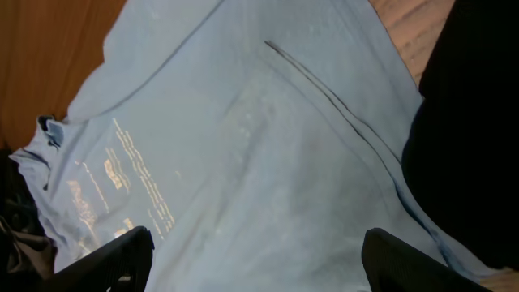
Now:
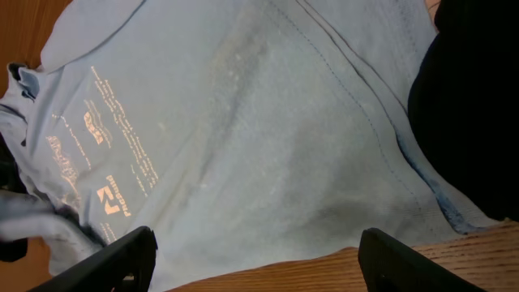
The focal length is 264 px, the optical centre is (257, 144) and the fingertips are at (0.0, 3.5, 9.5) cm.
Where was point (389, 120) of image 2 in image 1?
[388, 173]
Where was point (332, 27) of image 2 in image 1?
[332, 92]
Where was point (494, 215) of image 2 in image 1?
[493, 264]
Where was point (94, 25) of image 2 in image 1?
[118, 84]
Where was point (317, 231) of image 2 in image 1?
[329, 277]
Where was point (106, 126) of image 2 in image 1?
[125, 172]
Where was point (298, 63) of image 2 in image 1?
[303, 121]
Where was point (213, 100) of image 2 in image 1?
[226, 152]
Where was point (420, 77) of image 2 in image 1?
[412, 139]
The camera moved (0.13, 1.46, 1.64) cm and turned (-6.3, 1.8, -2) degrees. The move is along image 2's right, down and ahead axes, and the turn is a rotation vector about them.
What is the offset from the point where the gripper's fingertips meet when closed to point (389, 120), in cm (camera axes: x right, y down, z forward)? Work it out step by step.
Match in image 1: (388, 173)
Lens distortion: small
Corrected for the turn = (388, 173) rotated by (6.3, -1.8, 2) degrees = (376, 148)
Parallax in y = 148 − 120 = 28 px
Pixels from centre = 148 − 144 = 4 px
Depth = (focal length × move down − pixels from centre × move ahead) ÷ parallax = (264 × 1.46 − 4 × 1.64) ÷ 28 = (385.44 − 6.56) ÷ 28 = 378.88 ÷ 28 = 13.5 cm
Right of the camera = (x − centre x) × depth ÷ focal length = (389 − 257) × 13.5 ÷ 264 = 6.8 cm
Down from the camera = (y − centre y) × depth ÷ focal length = (120 − 144) × 13.5 ÷ 264 = -1.2 cm
From the fingertips = (right, down, depth) − fingertips = (6.8, -1.2, 13.5) − (0.0, 3.5, 9.5) = (6.8, -4.7, 4.0) cm
Would closing now pinch that exact spot? no
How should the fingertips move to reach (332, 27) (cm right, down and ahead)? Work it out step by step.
Match in image 1: (332, 92)
Lens distortion: small
Corrected for the turn = (332, 92) rotated by (6.3, -1.8, 2) degrees = (327, 64)
Parallax in y = 64 − 27 = 37 px
Pixels from centre = 64 − 144 = -80 px
Depth = (focal length × move down − pixels from centre × move ahead) ÷ parallax = (264 × 1.46 − (-80) × 1.64) ÷ 37 = (385.44 − (-131.2)) ÷ 37 = 516.64 ÷ 37 = 14.0 cm
Right of the camera = (x − centre x) × depth ÷ focal length = (332 − 257) × 14.0 ÷ 264 = 4.0 cm
Down from the camera = (y − centre y) × depth ÷ focal length = (27 − 144) × 14.0 ÷ 264 = -6.2 cm
From the fingertips = (right, down, depth) − fingertips = (4.0, -6.2, 14.0) − (0.0, 3.5, 9.5) = (4.0, -9.7, 4.5) cm
Would closing now pinch that exact spot? no
